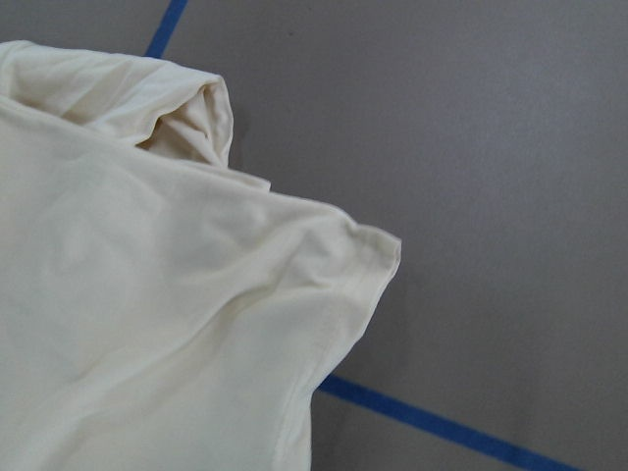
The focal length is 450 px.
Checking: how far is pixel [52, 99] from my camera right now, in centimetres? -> 25.9
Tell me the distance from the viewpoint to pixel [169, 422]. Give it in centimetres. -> 22.7
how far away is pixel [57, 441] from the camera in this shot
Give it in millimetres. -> 226
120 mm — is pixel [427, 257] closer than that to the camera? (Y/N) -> N
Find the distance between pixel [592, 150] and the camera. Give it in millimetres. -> 263
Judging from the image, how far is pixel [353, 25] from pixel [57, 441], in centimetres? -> 28.4
